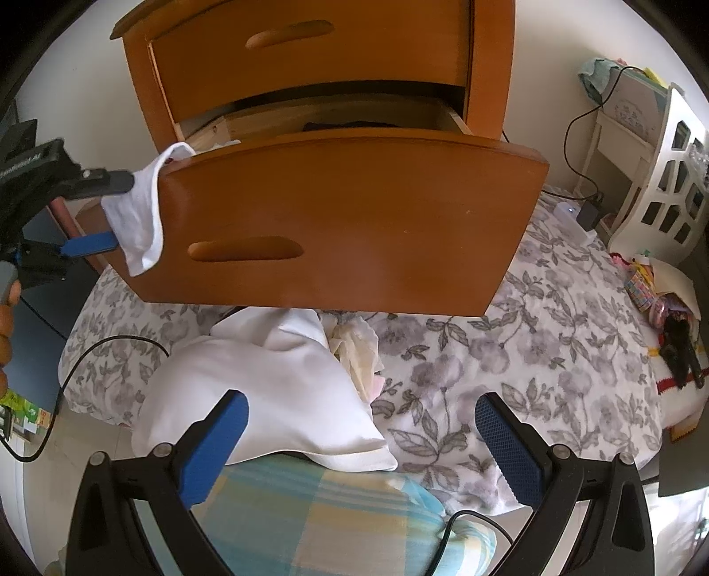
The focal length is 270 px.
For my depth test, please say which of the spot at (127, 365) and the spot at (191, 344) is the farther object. spot at (127, 365)
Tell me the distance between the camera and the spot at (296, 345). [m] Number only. 0.251
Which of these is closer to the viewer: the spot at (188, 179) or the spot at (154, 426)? spot at (188, 179)
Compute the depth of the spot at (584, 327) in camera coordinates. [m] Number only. 0.330
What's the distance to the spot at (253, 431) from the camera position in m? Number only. 0.182
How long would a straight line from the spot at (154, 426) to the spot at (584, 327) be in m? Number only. 0.565
